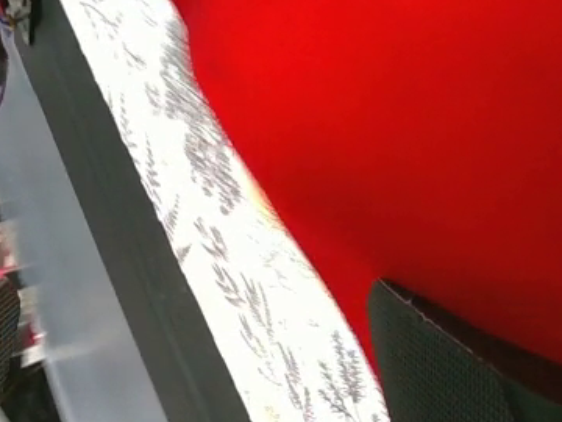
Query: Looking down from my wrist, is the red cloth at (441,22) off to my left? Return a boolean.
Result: False
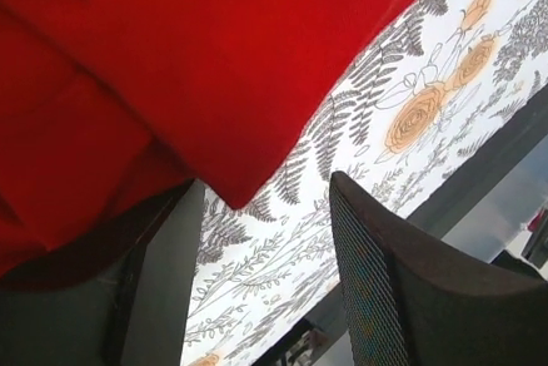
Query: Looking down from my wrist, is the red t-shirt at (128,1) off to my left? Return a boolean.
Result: True
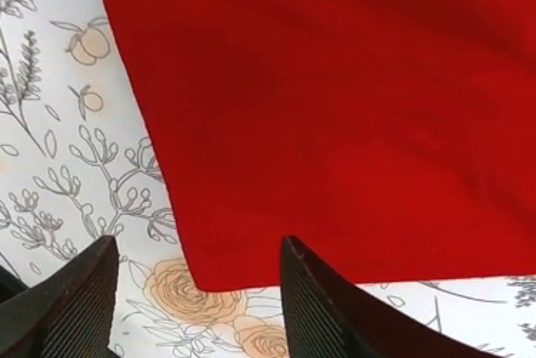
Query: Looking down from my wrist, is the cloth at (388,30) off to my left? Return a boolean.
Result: False
